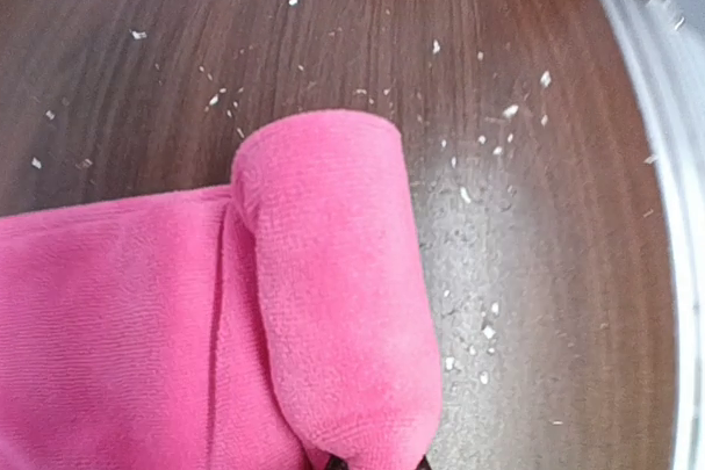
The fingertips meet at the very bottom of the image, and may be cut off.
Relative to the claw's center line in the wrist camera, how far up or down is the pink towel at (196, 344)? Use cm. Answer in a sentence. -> In the tool frame, the up-or-down offset from the tool line to the pink towel at (196, 344) is 3.0 cm up.
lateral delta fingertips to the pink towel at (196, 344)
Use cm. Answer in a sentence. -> For the fingers to line up with the pink towel at (196, 344), the hand should shift 4.7 cm left.
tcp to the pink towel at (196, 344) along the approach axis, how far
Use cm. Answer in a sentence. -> In the pointing direction, the distance still to close between the jaws and the pink towel at (196, 344) is 1.2 cm.
